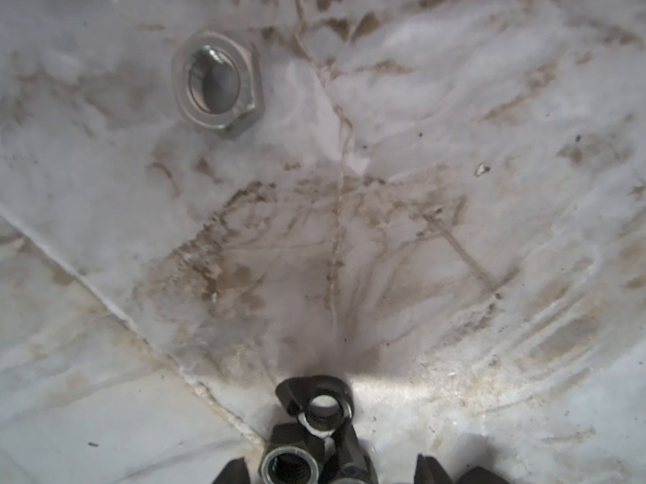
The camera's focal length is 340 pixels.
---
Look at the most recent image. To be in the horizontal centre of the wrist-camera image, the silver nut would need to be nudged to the right.
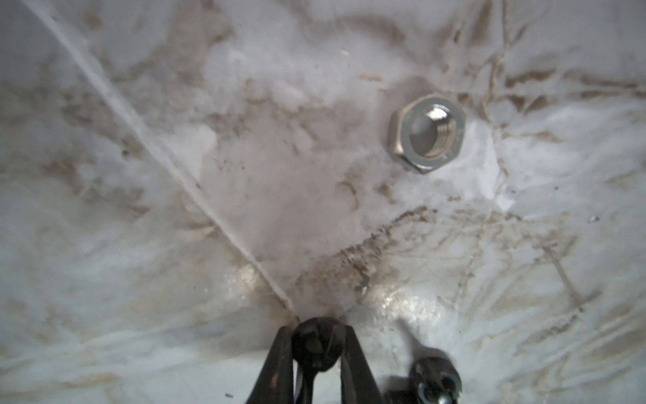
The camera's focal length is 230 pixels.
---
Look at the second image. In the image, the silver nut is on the right.
